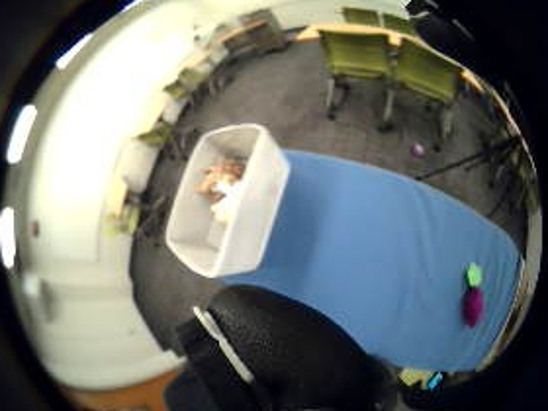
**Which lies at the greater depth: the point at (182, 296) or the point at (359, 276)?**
The point at (182, 296).

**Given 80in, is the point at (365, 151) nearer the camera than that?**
Yes.

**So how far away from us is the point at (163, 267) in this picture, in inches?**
About 57.7in.

